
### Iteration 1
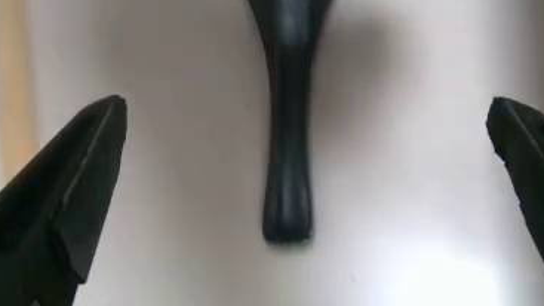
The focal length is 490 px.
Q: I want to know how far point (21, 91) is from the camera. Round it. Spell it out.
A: Twenty-two centimetres.

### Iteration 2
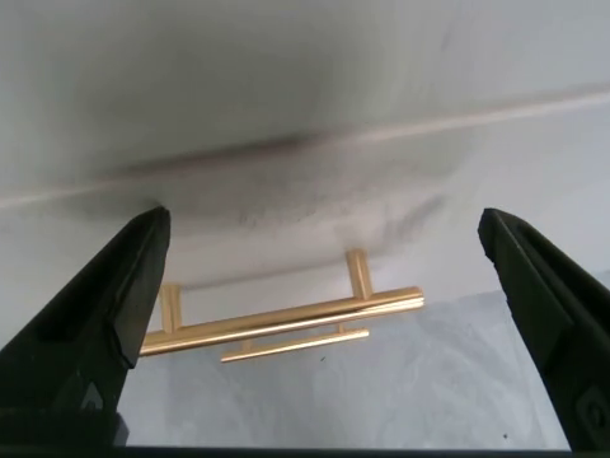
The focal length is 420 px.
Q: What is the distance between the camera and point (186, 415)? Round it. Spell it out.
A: Sixty-four centimetres.
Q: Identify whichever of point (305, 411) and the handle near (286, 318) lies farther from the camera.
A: Point (305, 411).
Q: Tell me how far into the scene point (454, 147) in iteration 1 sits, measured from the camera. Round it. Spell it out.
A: Twenty-two centimetres.
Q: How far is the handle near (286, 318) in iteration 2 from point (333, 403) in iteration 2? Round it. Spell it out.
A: Forty-six centimetres.

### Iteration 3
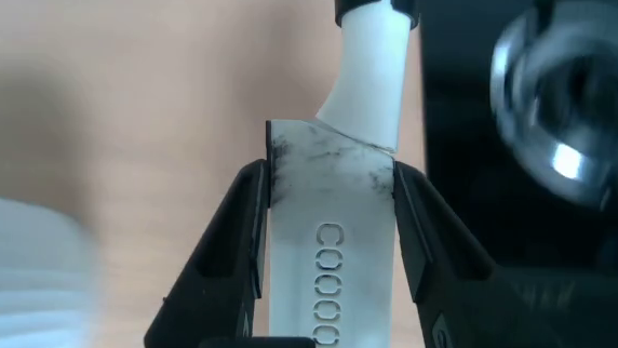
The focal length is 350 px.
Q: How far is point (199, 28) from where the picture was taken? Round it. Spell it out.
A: Forty-three centimetres.
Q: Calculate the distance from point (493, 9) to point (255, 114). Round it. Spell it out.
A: Thirty-three centimetres.

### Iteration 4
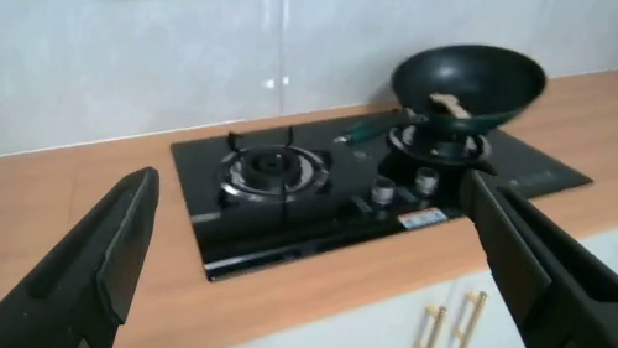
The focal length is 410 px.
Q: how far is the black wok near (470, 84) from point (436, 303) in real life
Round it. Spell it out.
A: Forty-six centimetres.
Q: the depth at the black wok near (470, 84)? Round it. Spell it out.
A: Eighty-five centimetres.
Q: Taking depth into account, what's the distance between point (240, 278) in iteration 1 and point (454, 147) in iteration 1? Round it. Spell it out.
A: Twelve centimetres.
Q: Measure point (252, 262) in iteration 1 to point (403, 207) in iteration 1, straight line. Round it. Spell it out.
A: Eight centimetres.
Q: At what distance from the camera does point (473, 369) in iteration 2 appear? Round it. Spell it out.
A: Sixty-three centimetres.
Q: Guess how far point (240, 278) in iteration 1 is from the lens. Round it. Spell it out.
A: Twenty-three centimetres.
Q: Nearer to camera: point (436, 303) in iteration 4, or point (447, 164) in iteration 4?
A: Point (436, 303) in iteration 4.
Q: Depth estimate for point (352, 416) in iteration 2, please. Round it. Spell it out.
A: Sixty-two centimetres.
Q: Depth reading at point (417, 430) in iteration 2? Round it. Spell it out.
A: Sixty-one centimetres.
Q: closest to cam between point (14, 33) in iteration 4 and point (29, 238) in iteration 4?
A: Point (29, 238) in iteration 4.
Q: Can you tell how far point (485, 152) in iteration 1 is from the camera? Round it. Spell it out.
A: Twenty-two centimetres.
